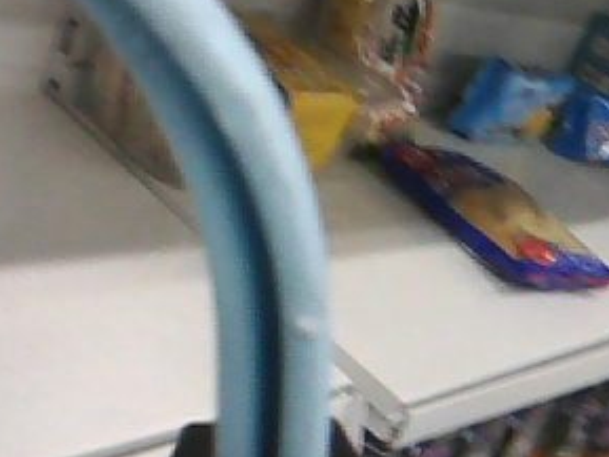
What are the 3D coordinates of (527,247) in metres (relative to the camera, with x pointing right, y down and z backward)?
(0.183, 0.015, -0.860)

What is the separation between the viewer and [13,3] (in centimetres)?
69.8

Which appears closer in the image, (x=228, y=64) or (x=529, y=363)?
(x=228, y=64)

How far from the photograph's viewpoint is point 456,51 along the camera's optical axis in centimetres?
113.1

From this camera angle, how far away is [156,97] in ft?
0.267

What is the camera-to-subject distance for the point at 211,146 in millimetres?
82

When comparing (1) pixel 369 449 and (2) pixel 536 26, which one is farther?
(2) pixel 536 26

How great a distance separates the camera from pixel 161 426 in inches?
19.31

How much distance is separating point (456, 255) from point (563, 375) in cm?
13.0

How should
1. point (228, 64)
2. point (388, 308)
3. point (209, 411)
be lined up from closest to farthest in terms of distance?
point (228, 64), point (209, 411), point (388, 308)

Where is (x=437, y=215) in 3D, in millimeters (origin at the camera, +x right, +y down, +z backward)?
(112, -11, -879)

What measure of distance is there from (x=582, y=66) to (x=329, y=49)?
19.88 inches

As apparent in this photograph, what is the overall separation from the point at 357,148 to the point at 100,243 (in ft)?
1.182

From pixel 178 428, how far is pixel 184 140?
0.429 m

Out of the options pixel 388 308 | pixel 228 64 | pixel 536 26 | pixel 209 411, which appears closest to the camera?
pixel 228 64

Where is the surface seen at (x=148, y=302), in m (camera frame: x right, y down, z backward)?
(-0.088, 0.042, -0.580)

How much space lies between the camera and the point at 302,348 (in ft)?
0.280

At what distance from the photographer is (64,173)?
66.3 cm

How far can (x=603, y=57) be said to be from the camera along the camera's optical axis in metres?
1.288

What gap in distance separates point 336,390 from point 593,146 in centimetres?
70.0

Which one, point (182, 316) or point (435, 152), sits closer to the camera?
point (182, 316)

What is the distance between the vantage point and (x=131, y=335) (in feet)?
1.792

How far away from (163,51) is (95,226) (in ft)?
1.832
